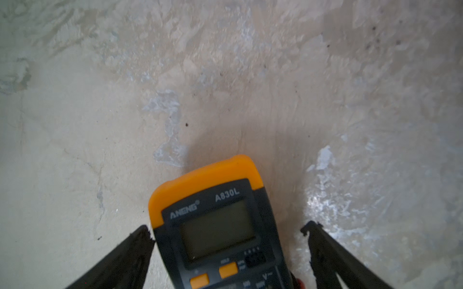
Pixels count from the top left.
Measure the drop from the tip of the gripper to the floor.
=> 33 mm
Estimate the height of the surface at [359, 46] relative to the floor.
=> 0 mm
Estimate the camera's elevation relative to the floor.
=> 122 mm
